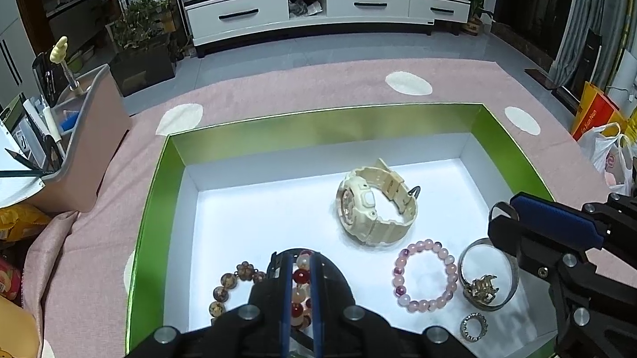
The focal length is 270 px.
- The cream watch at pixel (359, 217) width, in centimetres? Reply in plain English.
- To grasp the cream watch at pixel (359, 217), the gripper must open about 5.9 centimetres.
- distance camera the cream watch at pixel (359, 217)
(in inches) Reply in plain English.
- The cream watch at pixel (359, 217) lies at roughly 7.1 inches from the camera.
